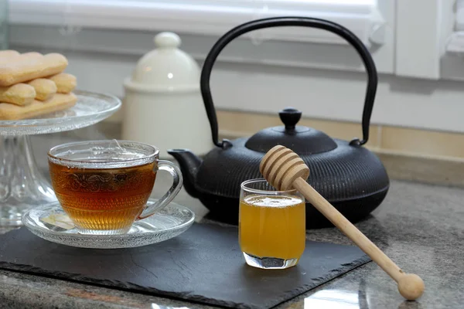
What gripper opening do I need for the white ceramic canister in cm?
Answer: 8.8 centimetres
What length does the wooden honey dipper have in cm?
Answer: 16.5 centimetres
Measure the teapot lid at x=291, y=136 for me, longest side. Measure in cm.
Answer: 7.9 centimetres
The length of the glass saucer is what in cm?
Answer: 14.3 centimetres
Depth of the black cast iron teapot from the viewer in cm?
Answer: 110.2 centimetres
How wide is the black cast iron teapot, so I know how far to open the claw in cm?
Answer: 19.4 centimetres
Nearer to camera: the white ceramic canister, or the wooden honey dipper?
Answer: the wooden honey dipper
